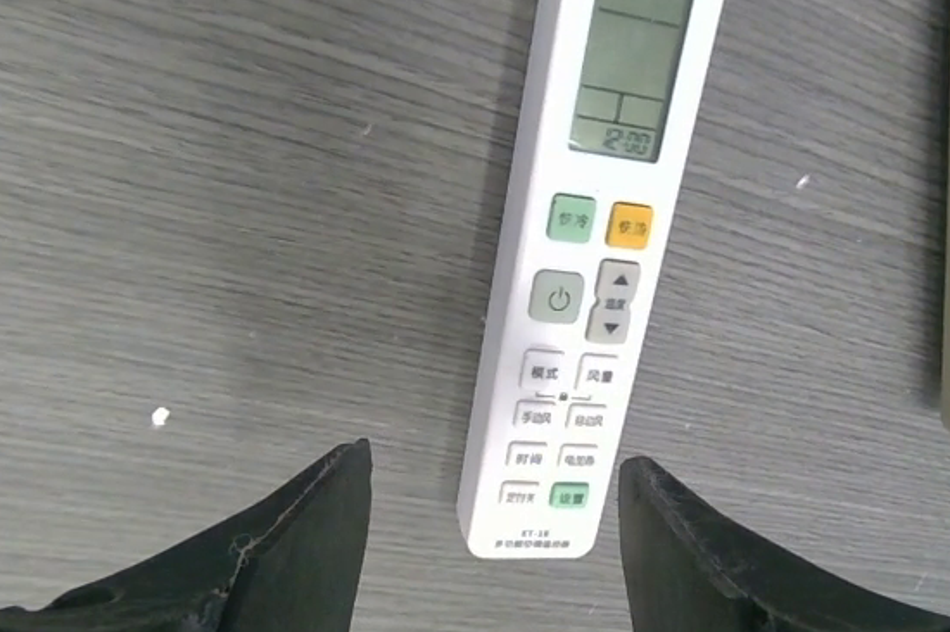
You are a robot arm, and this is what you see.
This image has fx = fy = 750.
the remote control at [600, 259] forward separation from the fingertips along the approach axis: 48mm
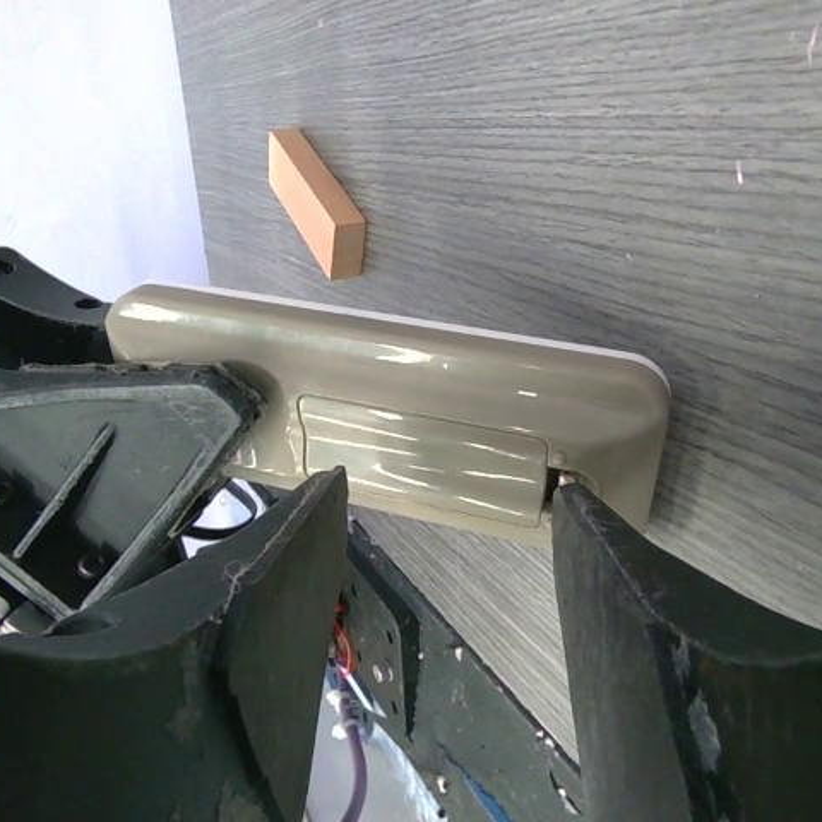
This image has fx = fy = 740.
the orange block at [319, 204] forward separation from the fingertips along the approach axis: 158mm
